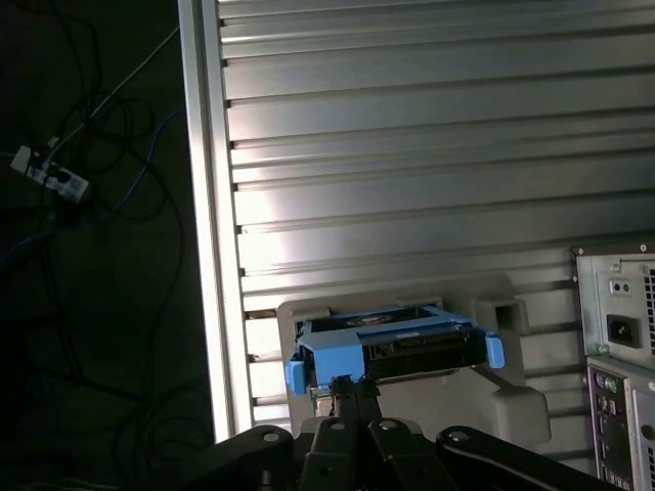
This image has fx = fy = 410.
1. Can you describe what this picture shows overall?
A dark gripper reaches in from the bottom edge towards a blue bracket holding a dark, boxy part, which rests in a grey holder. Beneath them is a shiny grooved surface, with the back of a computer at the right. On the left, past the edge of the surface, cables and a small pale box lie in a dark area.
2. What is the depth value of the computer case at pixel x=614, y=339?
From the viewpoint of this photo, the computer case at pixel x=614, y=339 is 13.5 in away.
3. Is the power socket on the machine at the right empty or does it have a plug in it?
Empty
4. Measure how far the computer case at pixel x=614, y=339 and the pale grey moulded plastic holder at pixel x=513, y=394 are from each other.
The computer case at pixel x=614, y=339 and the pale grey moulded plastic holder at pixel x=513, y=394 sit about 7.0 in from each other.
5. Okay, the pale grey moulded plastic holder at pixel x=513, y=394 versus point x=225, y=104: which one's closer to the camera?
Of the pale grey moulded plastic holder at pixel x=513, y=394 and point x=225, y=104, the one in front from the camera's view is the pale grey moulded plastic holder at pixel x=513, y=394.
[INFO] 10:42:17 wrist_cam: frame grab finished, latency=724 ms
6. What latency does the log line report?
The log line reports a latency of 724 ms.
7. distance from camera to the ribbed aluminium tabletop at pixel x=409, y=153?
The distance from the camera to the ribbed aluminium tabletop at pixel x=409, y=153 is 14.9 in.
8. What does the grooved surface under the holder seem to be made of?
Aluminium or similar metal
